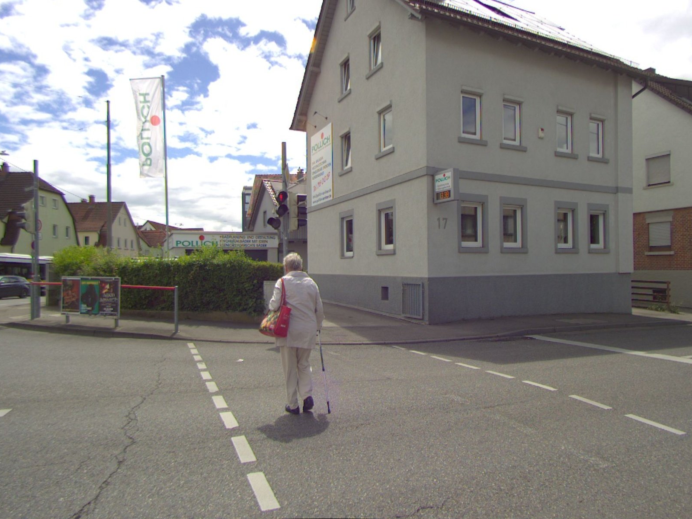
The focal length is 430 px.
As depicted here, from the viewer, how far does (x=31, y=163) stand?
11645mm

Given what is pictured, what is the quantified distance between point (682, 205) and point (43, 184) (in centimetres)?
5106

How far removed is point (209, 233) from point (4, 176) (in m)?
33.1

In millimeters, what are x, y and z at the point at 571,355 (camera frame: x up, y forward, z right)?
(-1661, 7819, 4065)

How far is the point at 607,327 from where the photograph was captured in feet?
39.0

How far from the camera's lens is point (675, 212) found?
19635 mm

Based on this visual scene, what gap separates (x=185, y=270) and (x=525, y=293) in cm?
1025

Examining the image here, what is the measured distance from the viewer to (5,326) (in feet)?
34.4

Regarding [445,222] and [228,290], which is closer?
[228,290]

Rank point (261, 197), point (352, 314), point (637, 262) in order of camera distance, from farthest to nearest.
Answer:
point (261, 197)
point (637, 262)
point (352, 314)

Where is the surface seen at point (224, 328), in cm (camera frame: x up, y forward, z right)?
(-157, 996, -288)

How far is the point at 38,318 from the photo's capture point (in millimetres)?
11036

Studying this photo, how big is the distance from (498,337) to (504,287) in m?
3.59

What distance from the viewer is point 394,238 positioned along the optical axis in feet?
43.3

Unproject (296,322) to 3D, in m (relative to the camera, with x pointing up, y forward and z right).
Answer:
(-0.59, 4.09, -0.48)

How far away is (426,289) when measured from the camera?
1188cm

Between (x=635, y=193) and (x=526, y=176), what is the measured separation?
1107cm

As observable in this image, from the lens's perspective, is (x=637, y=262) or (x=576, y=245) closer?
(x=576, y=245)

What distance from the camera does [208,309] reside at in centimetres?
1106

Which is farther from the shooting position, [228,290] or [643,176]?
[643,176]

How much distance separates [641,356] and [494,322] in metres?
4.02

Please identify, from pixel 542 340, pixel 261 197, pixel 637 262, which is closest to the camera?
pixel 542 340

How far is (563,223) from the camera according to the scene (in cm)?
1490
